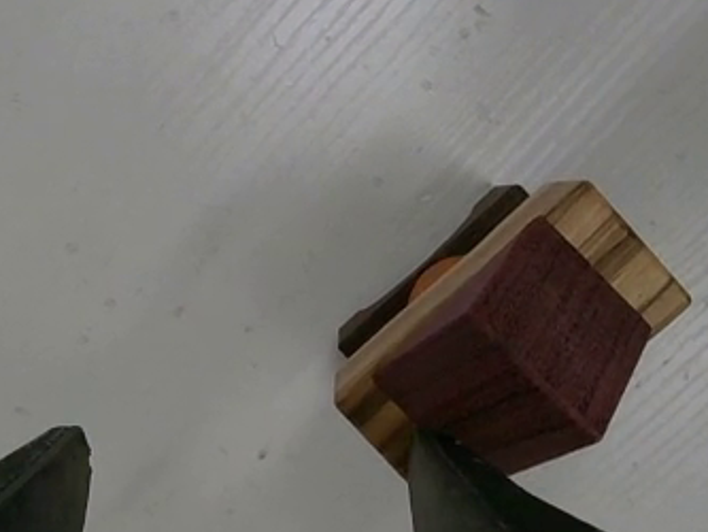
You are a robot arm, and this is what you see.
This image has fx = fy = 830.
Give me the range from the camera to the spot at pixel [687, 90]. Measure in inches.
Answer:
Somewhere near 9.2 in.
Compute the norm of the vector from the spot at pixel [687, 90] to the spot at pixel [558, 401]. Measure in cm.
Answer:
I get 13.6 cm.
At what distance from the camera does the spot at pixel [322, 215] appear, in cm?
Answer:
Roughly 23.4 cm from the viewpoint.
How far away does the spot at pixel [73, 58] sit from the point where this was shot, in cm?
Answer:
It's roughly 22.9 cm from the lens.
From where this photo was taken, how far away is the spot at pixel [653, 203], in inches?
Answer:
It's 9.3 in away.
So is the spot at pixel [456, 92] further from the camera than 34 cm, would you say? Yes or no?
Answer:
No
